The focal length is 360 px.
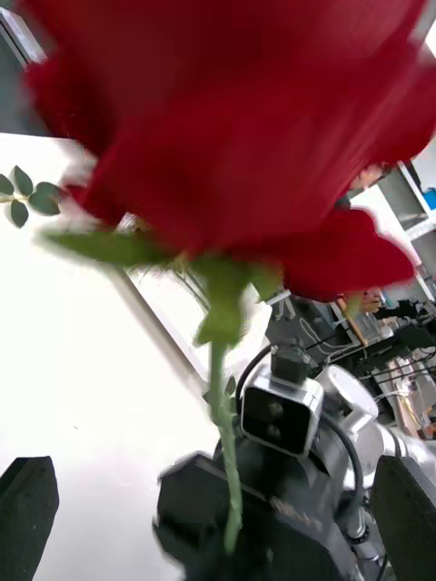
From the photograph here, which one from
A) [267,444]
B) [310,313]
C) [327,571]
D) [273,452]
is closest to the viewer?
[327,571]

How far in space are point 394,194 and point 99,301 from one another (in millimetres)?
4132

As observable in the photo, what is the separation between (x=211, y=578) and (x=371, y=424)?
223 millimetres

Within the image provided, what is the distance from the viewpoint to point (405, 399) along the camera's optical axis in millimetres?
2688

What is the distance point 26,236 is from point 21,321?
0.466ft

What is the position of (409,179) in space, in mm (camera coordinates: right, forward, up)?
(2100, 3841, 1214)

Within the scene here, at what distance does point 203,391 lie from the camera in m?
0.68

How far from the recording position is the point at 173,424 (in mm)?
569

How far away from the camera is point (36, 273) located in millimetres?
495

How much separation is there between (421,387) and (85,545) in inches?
140.39

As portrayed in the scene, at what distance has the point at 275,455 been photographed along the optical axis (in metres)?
0.24

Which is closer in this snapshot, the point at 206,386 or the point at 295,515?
the point at 295,515

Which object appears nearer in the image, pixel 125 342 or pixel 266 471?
pixel 266 471

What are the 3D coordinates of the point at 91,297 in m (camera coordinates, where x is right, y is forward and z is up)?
(-0.196, 0.559, -0.010)

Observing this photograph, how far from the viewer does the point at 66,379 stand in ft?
1.48

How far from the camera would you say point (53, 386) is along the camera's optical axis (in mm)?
432

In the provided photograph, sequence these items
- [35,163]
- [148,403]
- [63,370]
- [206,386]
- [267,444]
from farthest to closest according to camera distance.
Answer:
[206,386] → [35,163] → [148,403] → [63,370] → [267,444]

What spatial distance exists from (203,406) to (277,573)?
477 mm

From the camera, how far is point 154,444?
0.52 metres

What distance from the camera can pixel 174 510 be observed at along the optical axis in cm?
21.8

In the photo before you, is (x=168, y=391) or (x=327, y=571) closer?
(x=327, y=571)

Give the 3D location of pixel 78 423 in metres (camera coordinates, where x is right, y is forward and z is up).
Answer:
(-0.169, 0.435, -0.163)

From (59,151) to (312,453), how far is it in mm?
688
